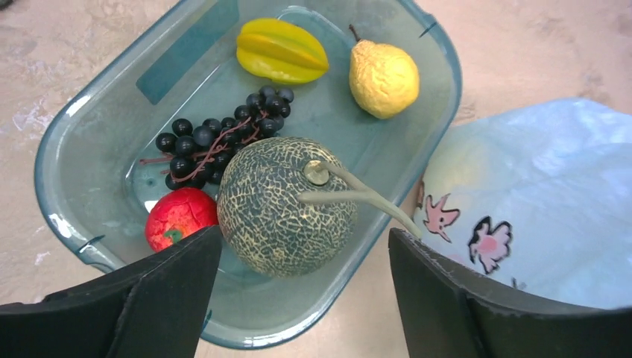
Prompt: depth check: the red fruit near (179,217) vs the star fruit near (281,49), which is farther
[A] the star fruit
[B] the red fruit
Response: [A]

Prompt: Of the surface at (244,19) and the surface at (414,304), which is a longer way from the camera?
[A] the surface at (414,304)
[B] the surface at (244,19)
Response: [B]

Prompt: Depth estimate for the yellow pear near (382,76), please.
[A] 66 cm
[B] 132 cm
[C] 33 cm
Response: [C]

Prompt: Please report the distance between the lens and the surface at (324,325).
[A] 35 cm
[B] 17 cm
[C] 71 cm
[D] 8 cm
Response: [A]

